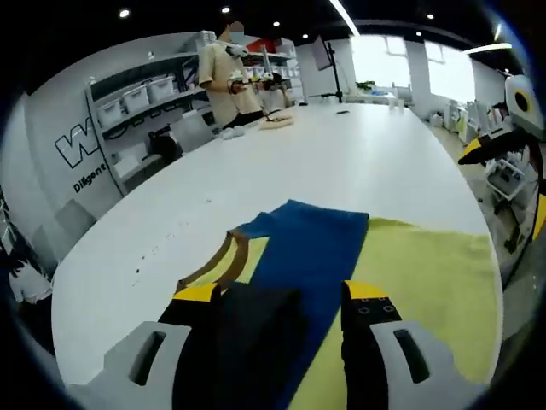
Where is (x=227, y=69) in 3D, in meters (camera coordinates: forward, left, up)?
(0.995, 0.355, 0.965)

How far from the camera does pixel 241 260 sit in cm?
23.9

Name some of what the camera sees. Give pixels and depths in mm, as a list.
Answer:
- garment (311,248): 233 mm

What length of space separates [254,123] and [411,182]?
43.19 inches

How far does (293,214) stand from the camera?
0.297m

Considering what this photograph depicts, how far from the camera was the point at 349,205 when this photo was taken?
295 millimetres

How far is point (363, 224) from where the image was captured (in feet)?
0.773

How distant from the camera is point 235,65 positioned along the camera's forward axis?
1031 millimetres

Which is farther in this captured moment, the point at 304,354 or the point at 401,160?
the point at 401,160

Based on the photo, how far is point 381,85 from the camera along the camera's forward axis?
143.62 inches

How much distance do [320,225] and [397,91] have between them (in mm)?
5598

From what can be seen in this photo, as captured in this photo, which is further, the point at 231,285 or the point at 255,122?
the point at 255,122

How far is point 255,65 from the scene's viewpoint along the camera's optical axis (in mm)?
2699

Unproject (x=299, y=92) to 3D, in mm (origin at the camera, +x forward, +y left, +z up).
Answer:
(4051, -572, 2917)

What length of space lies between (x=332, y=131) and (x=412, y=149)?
13.15 inches

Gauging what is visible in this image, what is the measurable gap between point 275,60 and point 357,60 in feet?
8.084

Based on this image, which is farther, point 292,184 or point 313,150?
point 313,150

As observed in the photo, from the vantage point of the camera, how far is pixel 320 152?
510 mm
